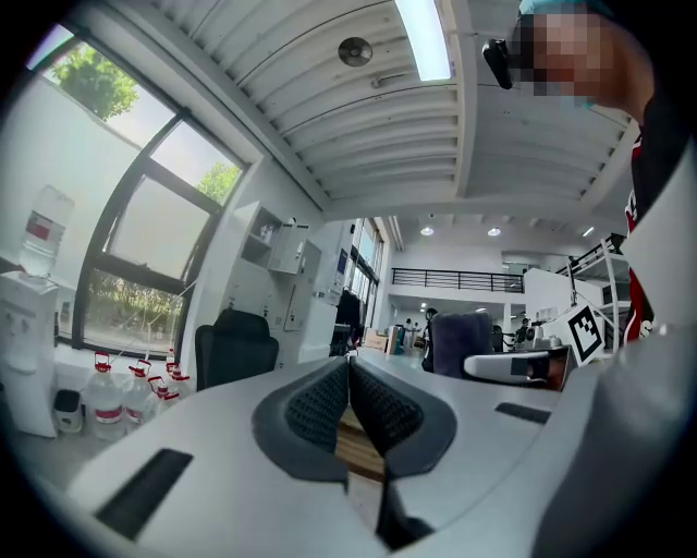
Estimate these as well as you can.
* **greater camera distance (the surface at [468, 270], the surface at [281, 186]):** the surface at [468, 270]
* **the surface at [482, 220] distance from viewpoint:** 5.42 m
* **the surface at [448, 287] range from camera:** 6.49 m
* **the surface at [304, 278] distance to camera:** 1.66 m
